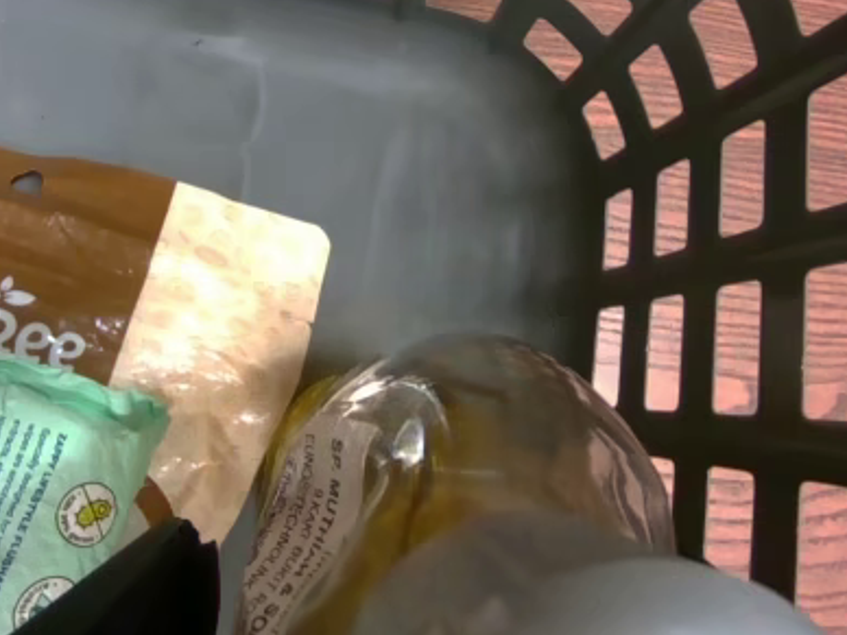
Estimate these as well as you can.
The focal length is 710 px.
(1) Does the gripper's current heading pass within 2 centimeters of the container near (x=363, y=110)?
Solution: No.
(2) Is the gripper's fingertip position short of the container near (x=363, y=110) after moving 30 centimeters forward?
Solution: No.
